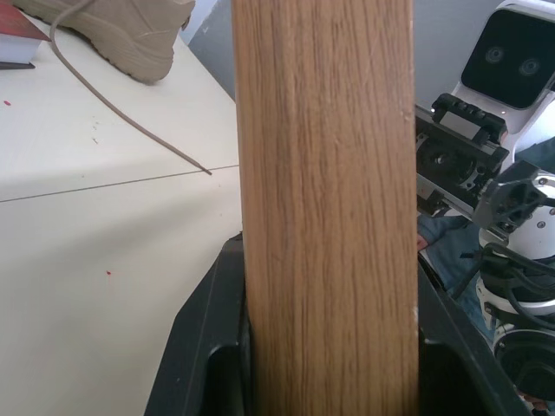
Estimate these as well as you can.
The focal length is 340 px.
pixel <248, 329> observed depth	6.4 centimetres
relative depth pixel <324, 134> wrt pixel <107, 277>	-17.6 centimetres
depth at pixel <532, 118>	16.8 centimetres
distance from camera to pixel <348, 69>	6.1 centimetres
